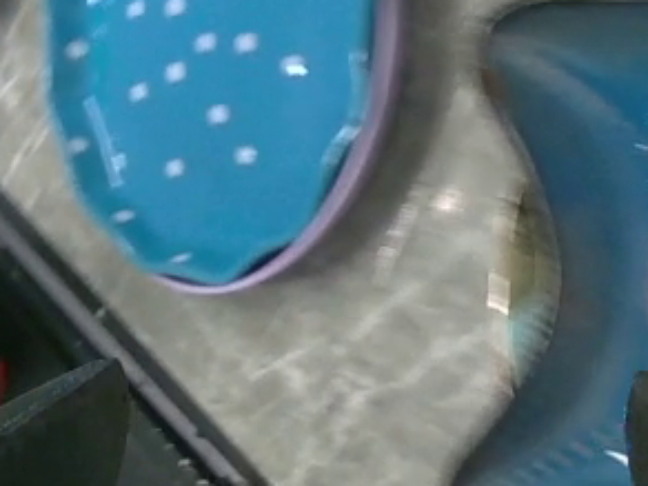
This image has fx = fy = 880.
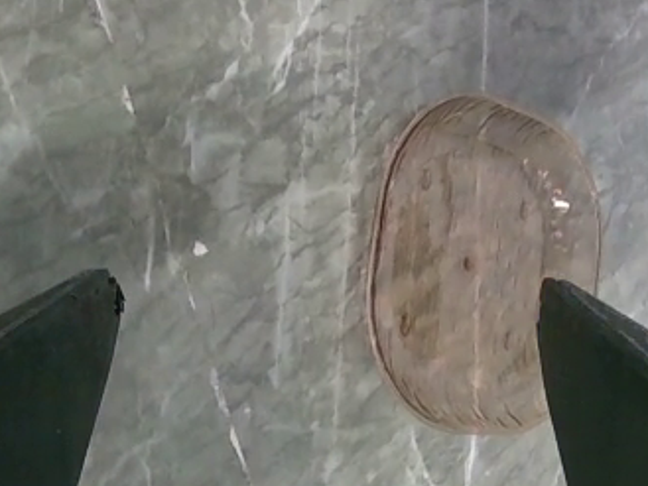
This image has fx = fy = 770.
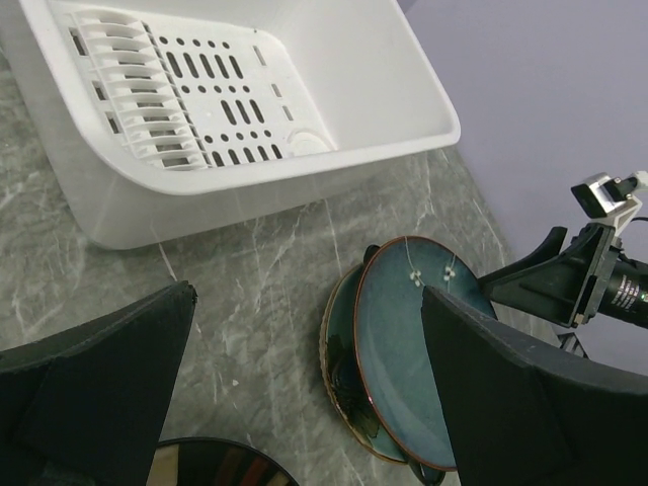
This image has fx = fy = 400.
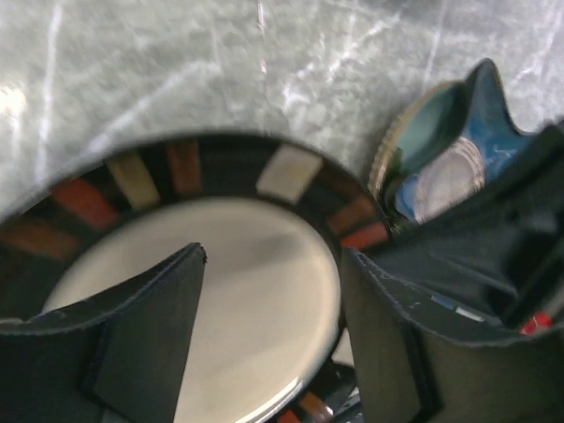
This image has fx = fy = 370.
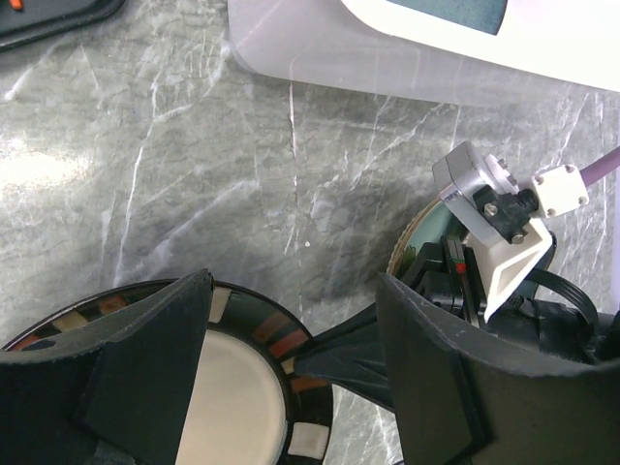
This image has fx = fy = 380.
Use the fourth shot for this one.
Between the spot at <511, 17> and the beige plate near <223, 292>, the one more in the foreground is the beige plate near <223, 292>.
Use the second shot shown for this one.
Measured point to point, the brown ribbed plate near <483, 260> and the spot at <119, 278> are 172 millimeters apart.
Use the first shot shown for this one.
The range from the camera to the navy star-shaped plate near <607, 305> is 219 millimeters.
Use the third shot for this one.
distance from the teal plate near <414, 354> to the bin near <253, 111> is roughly 304 millimeters
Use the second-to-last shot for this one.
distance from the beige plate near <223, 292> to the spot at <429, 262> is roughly 114 millimeters
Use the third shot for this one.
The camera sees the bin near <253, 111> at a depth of 435 millimeters.
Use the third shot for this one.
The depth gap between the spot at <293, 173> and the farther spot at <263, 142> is 194 millimeters.
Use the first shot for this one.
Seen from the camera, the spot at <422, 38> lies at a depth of 329 millimeters.
